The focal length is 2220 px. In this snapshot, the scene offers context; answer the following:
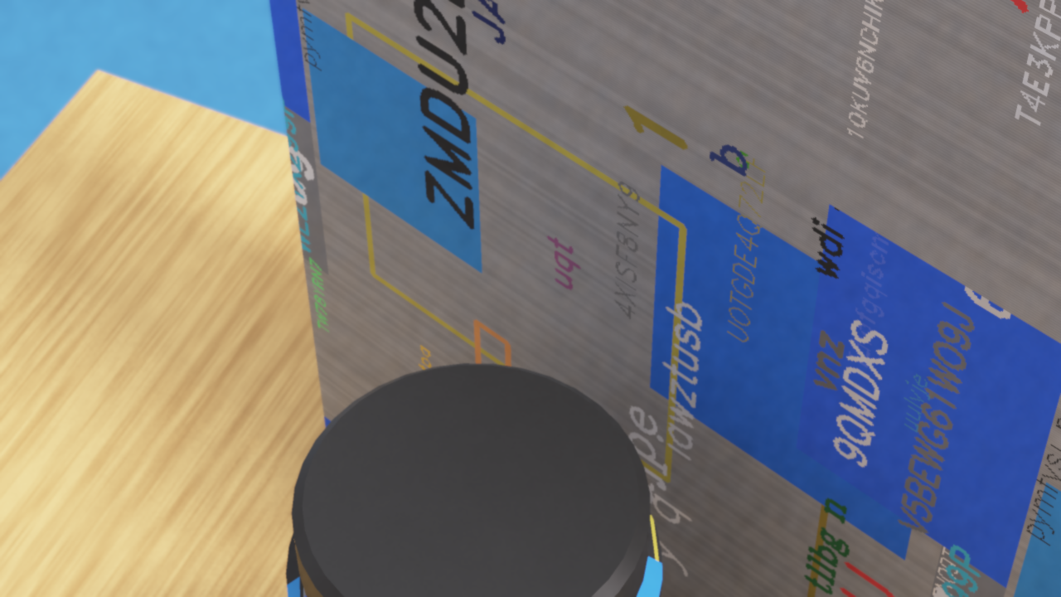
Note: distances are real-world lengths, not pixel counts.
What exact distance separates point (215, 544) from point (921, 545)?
0.214 m

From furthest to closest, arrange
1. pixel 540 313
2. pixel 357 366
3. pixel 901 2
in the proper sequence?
pixel 357 366 → pixel 540 313 → pixel 901 2

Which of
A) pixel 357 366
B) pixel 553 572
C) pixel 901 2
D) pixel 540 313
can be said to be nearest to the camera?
pixel 901 2

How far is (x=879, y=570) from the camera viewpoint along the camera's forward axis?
0.403m

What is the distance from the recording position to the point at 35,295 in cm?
59.7

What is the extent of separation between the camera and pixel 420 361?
18.97 inches

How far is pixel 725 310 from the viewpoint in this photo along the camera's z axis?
0.387 m

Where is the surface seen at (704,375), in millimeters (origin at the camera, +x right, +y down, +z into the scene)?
(32, 14, 405)

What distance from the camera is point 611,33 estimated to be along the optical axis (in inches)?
14.26

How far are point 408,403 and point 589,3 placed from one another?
77mm

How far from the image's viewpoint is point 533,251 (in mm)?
421

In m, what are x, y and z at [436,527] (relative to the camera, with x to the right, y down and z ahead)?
(-0.016, 0.038, 0.369)

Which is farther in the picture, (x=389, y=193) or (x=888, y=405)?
(x=389, y=193)

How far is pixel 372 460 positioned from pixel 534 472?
2.8 cm

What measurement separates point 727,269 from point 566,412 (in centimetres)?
3.7

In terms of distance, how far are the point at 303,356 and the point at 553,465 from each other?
215 millimetres

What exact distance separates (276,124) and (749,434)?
1.505 m

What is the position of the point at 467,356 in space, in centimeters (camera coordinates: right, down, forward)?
(-1.3, 1.2, 46.5)

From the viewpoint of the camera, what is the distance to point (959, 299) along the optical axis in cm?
34.0

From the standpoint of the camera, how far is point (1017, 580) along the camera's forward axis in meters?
0.374

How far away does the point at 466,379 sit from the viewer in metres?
0.390

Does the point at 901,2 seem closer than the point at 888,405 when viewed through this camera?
Yes

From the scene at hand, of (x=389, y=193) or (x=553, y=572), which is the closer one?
(x=553, y=572)
